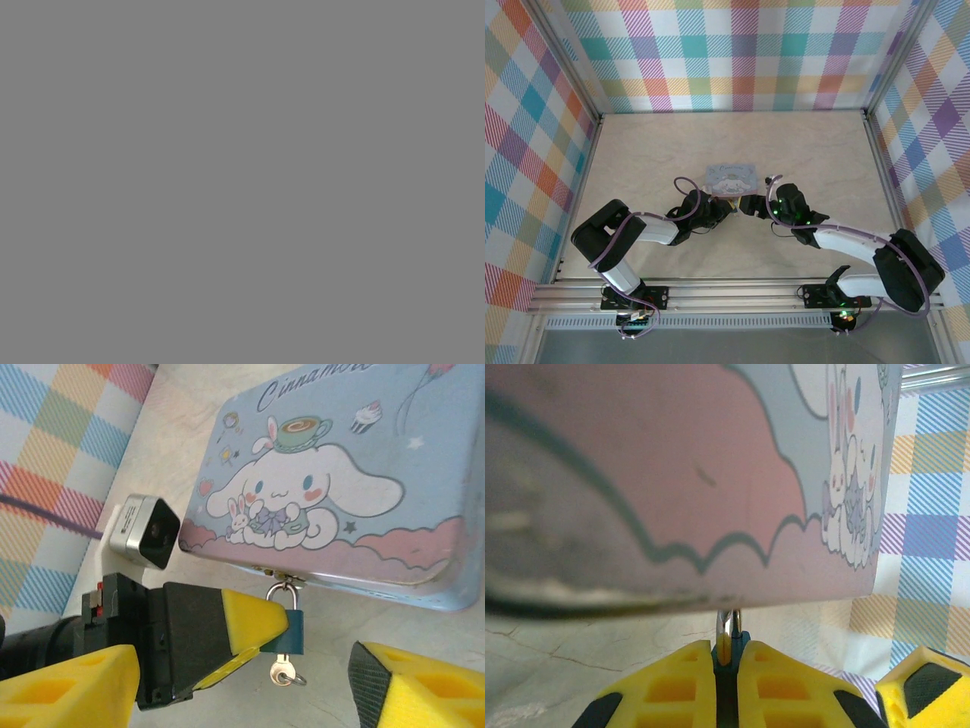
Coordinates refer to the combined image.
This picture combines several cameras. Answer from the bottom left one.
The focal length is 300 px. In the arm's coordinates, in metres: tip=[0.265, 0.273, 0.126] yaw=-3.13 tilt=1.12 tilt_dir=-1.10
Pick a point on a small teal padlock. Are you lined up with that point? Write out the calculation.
Small teal padlock: pixel (295, 635)
Spot straight below the gripper: (313, 669)
Error right in the picture ≈ -0.026 m
Error up in the picture ≈ 0.021 m
Picture right, in the arm's axes = (cos(yaw), sin(yaw)) = (cos(-3.13), sin(-3.13)) = (-1.000, -0.012)
Picture up, in the arm's axes = (-sin(yaw), cos(yaw)) = (0.012, -1.000)
Move = error right × picture right + error up × picture up = -0.026 × (-1.000, -0.012) + 0.021 × (0.012, -1.000) = (0.026, -0.021) m
Target = tip + move = (0.265, 0.273) + (0.026, -0.021) = (0.291, 0.252) m
Length of the move = √(0.026² + (-0.021)²) = 0.033 m
Lined up (within 0.02 m)? 0.033 ≥ 0.02, so no
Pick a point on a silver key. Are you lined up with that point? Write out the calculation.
Silver key: pixel (280, 673)
Spot straight below the gripper: (313, 669)
Error right in the picture ≈ -0.036 m
Error up in the picture ≈ 0.002 m
Picture right, in the arm's axes = (cos(yaw), sin(yaw)) = (cos(-3.13), sin(-3.13)) = (-1.000, -0.012)
Picture up, in the arm's axes = (-sin(yaw), cos(yaw)) = (0.012, -1.000)
Move = error right × picture right + error up × picture up = -0.036 × (-1.000, -0.012) + 0.002 × (0.012, -1.000) = (0.036, -0.002) m
Target = tip + move = (0.265, 0.273) + (0.036, -0.002) = (0.301, 0.271) m
Length of the move = √(0.036² + (-0.002)²) = 0.036 m
Lined up (within 0.02 m)? 0.036 ≥ 0.02, so no
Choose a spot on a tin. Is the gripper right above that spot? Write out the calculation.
Tin: pixel (424, 440)
Spot straight below the gripper: (313, 669)
Error right in the picture ≈ 0.063 m
Error up in the picture ≈ 0.079 m
Picture right, in the arm's axes = (cos(yaw), sin(yaw)) = (cos(-3.13), sin(-3.13)) = (-1.000, -0.012)
Picture up, in the arm's axes = (-sin(yaw), cos(yaw)) = (0.012, -1.000)
Move = error right × picture right + error up × picture up = 0.063 × (-1.000, -0.012) + 0.079 × (0.012, -1.000) = (-0.062, -0.080) m
Target = tip + move = (0.265, 0.273) + (-0.062, -0.080) = (0.203, 0.193) m
Length of the move = √((-0.062)² + (-0.080)²) = 0.101 m
Lined up (within 0.02 m)? 0.101 ≥ 0.02, so no
